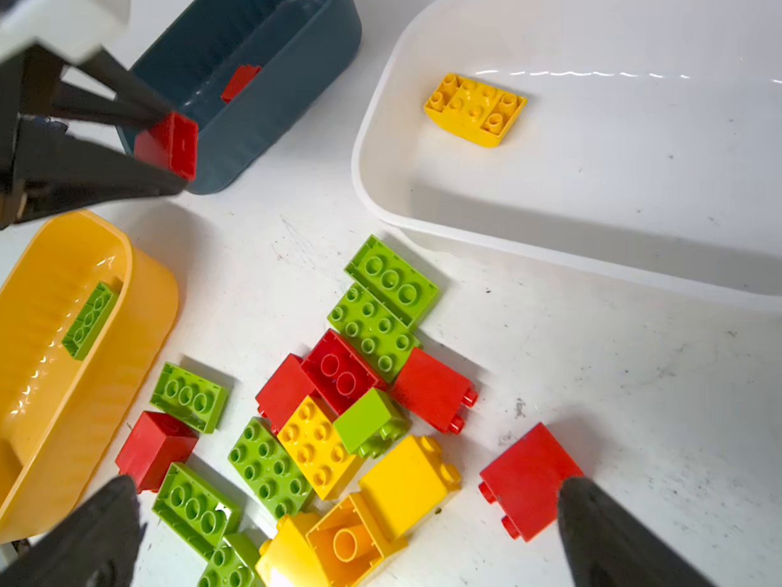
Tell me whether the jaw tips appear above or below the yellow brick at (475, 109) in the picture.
below
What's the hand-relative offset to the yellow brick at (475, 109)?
0.093 m to the right; 0.036 m up; 0.240 m forward
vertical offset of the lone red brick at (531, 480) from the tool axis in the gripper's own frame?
0.089 m down
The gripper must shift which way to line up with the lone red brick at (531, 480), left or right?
right
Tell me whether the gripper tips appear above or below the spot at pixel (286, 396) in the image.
below
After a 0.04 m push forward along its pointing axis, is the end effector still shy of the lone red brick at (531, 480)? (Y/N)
Y
